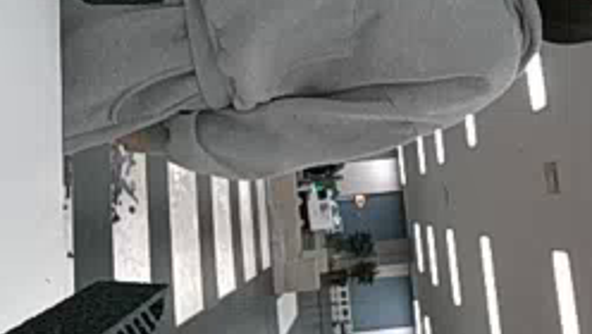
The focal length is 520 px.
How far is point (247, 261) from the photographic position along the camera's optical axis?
512.4 centimetres

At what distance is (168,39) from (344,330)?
9.768 meters

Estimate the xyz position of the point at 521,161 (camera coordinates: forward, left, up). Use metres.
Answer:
(4.603, -2.096, 0.052)

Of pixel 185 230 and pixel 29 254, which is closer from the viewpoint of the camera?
pixel 29 254

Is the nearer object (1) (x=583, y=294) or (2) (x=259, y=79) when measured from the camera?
(2) (x=259, y=79)

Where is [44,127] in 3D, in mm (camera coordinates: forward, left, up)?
(618, 280, 45)

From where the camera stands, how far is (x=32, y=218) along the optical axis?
0.584 meters

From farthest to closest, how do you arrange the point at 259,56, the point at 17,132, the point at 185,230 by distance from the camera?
1. the point at 185,230
2. the point at 259,56
3. the point at 17,132

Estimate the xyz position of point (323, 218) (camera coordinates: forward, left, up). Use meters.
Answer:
(8.667, -0.482, -0.844)

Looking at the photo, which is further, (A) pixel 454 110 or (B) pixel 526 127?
(B) pixel 526 127

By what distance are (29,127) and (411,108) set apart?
0.471m

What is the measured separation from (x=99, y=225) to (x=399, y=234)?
789.0 centimetres

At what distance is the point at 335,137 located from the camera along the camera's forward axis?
0.760 metres

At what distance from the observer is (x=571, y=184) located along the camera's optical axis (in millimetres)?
3592

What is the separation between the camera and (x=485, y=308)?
661.2 cm

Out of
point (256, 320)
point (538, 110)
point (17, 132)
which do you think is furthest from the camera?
point (256, 320)

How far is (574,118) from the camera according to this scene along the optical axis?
3.453 meters

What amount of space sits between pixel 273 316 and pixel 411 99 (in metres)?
5.841

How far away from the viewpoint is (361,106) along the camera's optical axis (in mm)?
731

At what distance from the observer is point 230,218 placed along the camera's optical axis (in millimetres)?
4615

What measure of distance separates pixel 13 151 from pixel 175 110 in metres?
0.238

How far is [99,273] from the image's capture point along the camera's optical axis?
7.541 feet

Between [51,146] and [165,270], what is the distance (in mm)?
2503
